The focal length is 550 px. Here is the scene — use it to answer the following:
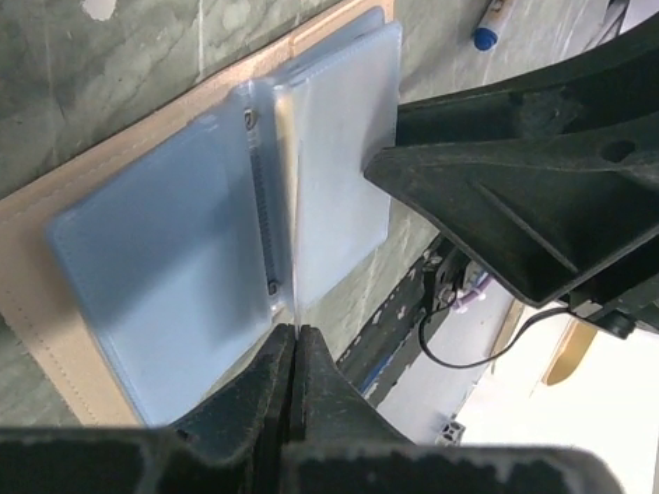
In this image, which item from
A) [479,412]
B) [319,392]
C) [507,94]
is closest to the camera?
[319,392]

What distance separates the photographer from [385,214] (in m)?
0.233

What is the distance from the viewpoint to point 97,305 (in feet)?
0.439

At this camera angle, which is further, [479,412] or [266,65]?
[479,412]

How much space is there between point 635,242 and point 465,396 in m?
0.737

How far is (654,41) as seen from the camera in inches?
6.98

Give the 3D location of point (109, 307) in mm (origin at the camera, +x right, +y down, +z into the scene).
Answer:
(-56, 15, 137)

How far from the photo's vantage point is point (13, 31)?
0.100 meters

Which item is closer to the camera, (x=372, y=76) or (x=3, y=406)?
(x=3, y=406)

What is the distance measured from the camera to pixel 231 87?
0.149 metres

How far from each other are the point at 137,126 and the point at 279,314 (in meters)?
0.102

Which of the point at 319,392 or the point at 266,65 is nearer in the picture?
the point at 319,392

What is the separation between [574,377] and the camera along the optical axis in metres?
0.955

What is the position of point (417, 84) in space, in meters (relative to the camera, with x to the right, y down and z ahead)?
(0.039, -0.072, 0.247)

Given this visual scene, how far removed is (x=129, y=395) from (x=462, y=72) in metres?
0.223

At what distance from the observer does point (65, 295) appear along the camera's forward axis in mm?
130

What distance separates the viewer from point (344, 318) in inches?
11.44

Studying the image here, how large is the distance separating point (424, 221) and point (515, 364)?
0.694m

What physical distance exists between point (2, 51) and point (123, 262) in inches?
2.12

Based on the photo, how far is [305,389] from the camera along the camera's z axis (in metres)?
0.097

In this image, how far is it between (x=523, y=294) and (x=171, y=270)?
12.5cm

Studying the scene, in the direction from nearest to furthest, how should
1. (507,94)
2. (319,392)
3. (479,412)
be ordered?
1. (319,392)
2. (507,94)
3. (479,412)

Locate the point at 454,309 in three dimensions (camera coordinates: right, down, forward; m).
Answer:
(0.116, 0.059, 0.509)
